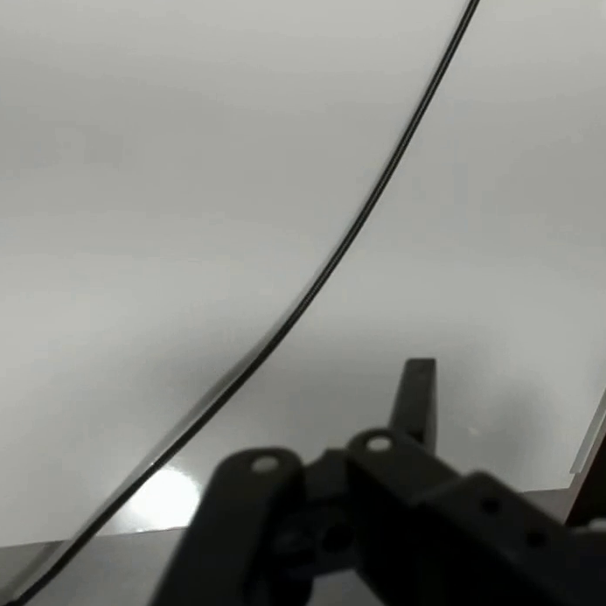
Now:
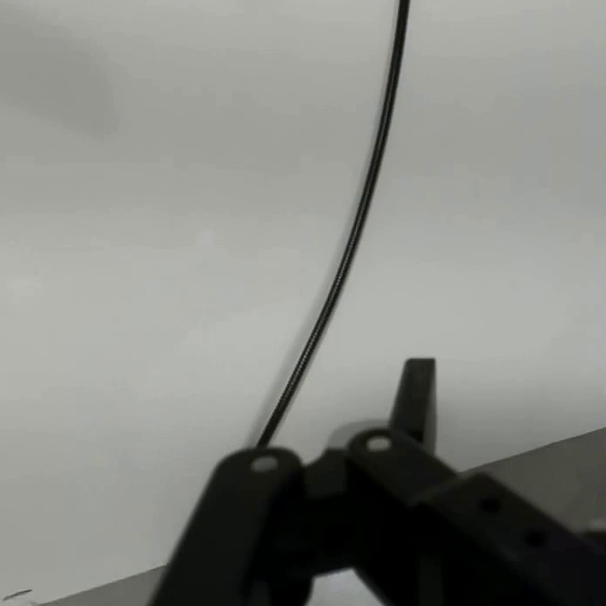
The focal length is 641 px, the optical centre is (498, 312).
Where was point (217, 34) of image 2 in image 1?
[246, 131]
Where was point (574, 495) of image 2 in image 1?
hidden
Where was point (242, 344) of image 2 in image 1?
[173, 379]
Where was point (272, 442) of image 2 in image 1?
[168, 462]
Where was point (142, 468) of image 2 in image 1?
[49, 462]
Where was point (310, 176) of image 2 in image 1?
[281, 256]
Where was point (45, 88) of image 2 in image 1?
[86, 145]
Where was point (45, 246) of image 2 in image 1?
[37, 269]
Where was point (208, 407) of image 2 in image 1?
[125, 423]
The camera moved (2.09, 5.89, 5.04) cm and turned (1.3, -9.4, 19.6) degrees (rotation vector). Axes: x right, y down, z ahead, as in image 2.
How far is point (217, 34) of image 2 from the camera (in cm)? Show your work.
In image 1: (246, 131)
Lens distortion: small
Corrected for the turn = (246, 131) rotated by (-1.3, 9.4, -19.6) degrees = (320, 228)
Parallax in y = 228 - 34 = 194 px
Pixels from centre = 228 - 312 = -84 px
Depth = (focal length * move down - pixels from centre * move ahead) / parallax = (641 * 5.89 - (-84) * 5.04) / 194 = (3775.49 - (-423.36)) / 194 = 4198.85 / 194 = 21.6 cm
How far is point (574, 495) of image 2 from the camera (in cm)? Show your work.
In image 1: hidden, so can't triangulate
Estimated depth ~ 35.6 cm
